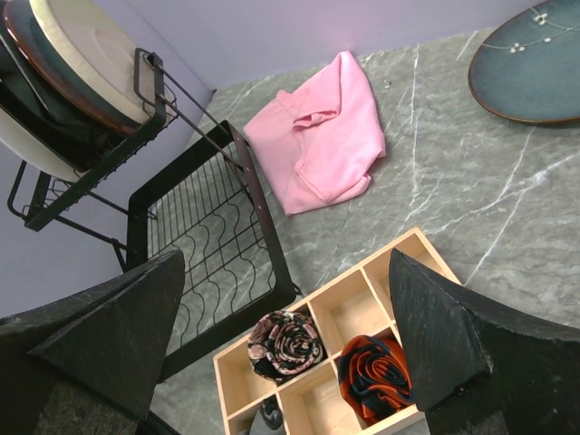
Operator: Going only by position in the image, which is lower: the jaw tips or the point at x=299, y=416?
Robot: The point at x=299, y=416.
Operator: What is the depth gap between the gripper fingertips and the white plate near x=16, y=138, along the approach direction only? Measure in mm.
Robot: 248 millimeters.
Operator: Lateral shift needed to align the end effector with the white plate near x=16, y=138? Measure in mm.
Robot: Left: 324 millimeters.
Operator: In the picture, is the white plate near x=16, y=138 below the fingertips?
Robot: No.
